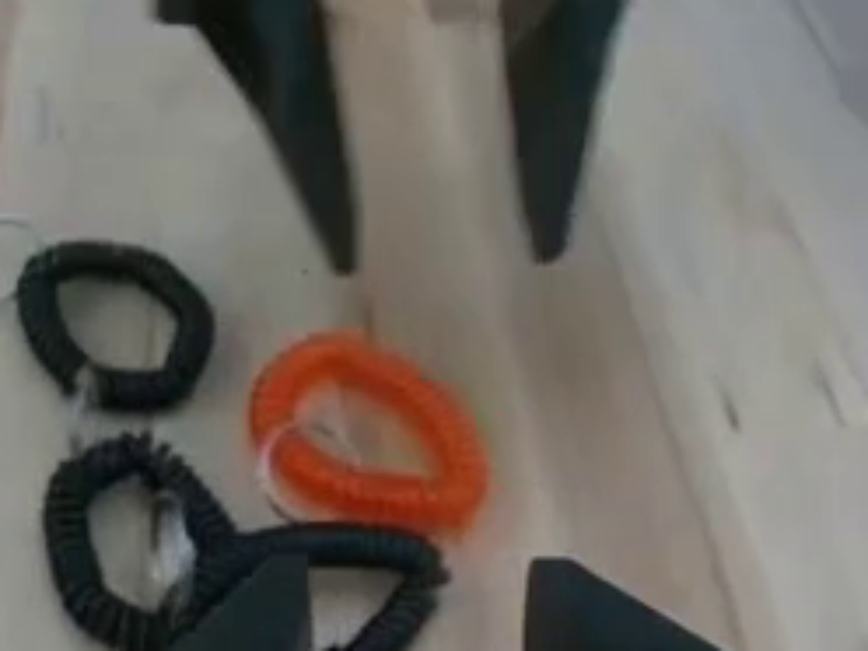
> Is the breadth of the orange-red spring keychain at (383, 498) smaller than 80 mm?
yes
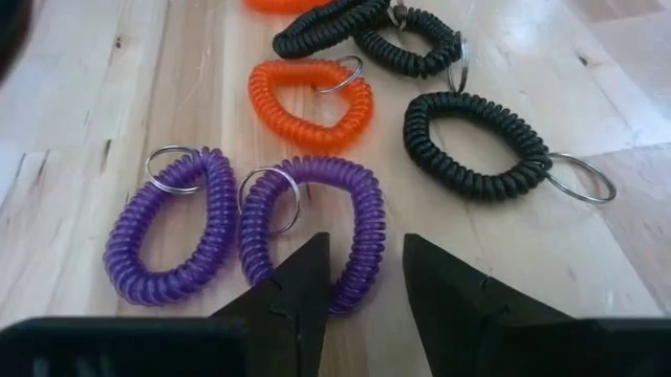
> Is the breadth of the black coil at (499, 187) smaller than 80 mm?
yes
